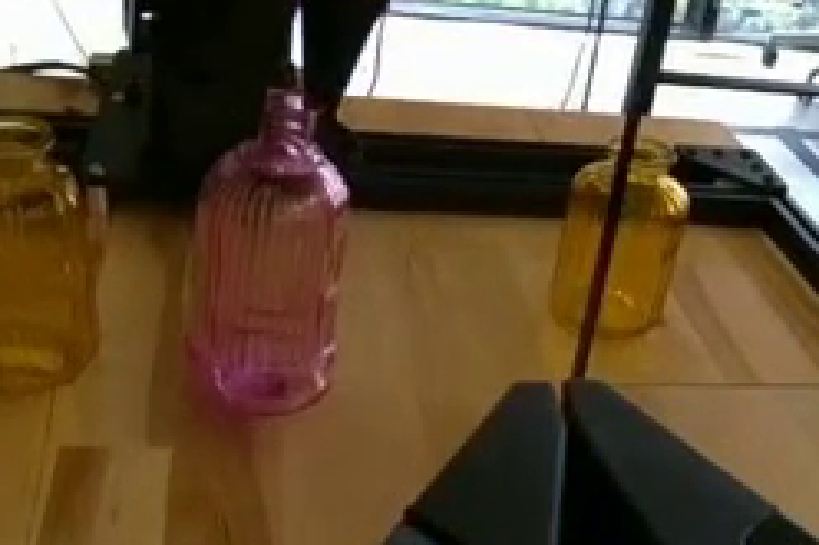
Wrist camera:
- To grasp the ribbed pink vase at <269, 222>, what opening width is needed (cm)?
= 5.9
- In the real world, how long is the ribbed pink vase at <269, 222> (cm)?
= 13.7
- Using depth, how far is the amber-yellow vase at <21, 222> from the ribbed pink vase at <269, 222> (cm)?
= 10.2
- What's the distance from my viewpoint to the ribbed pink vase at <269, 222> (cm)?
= 42.1
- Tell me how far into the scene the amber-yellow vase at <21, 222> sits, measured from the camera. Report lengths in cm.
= 43.1
